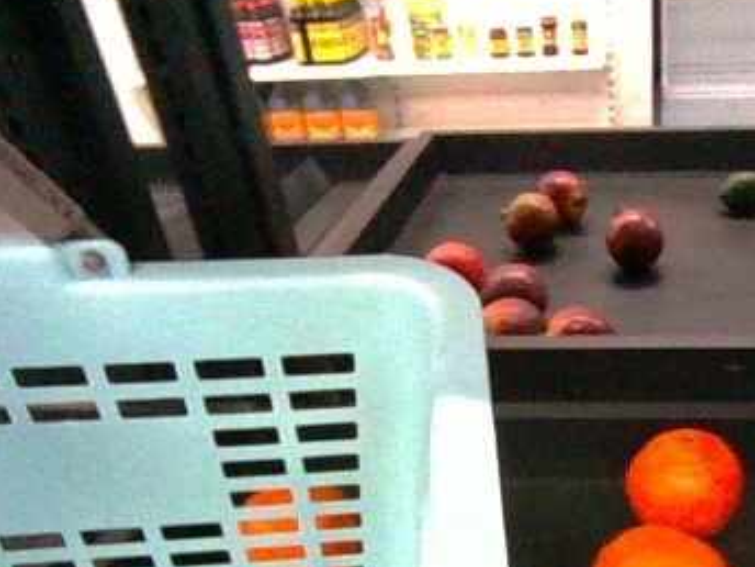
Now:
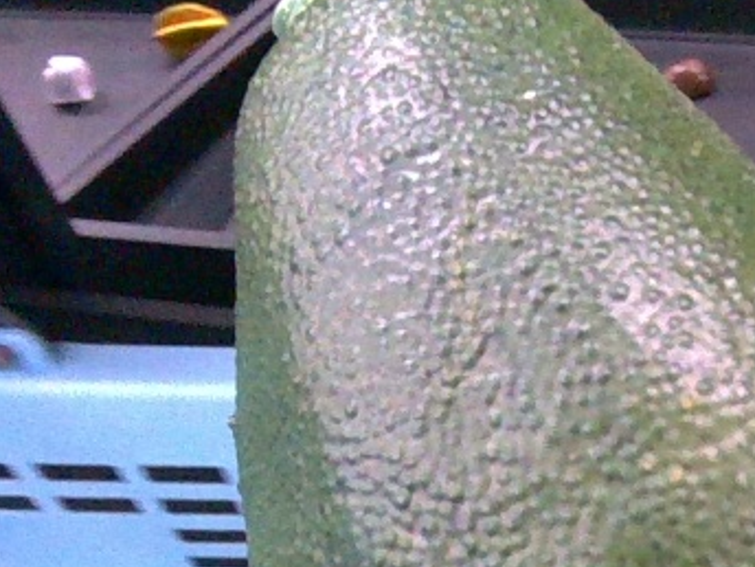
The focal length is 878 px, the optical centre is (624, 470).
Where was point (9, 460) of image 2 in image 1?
[84, 362]
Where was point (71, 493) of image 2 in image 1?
[129, 396]
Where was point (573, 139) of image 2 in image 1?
out of view
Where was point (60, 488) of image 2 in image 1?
[120, 392]
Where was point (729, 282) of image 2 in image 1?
out of view
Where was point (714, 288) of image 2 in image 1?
out of view
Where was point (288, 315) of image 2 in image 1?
out of view
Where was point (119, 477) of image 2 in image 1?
[179, 372]
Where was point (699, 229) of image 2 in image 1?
out of view
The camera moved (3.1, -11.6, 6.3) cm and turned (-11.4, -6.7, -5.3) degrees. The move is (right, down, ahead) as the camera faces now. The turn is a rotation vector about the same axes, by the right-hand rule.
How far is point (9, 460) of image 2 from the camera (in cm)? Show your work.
Match in image 1: (84, 362)
Lens distortion: too large to triangulate
Estimated depth ≈ 25.1 cm
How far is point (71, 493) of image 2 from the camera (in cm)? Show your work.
Match in image 1: (129, 396)
Lens distortion: small
Corrected for the turn = (129, 396) rotated by (11.4, 6.7, 5.3) degrees = (256, 183)
Disparity in y = 183 − 493 = -310 px
Pixels from centre = 183 − 470 = -287 px
Depth = (focal length × move down − pixels from centre × move ahead) / disparity = (878 × (-11.6) − (-287) × 6.3) / (-310) = (-10184.8 − (-1808.1)) / (-310) = -8376.7 / (-310) = 27.0 cm
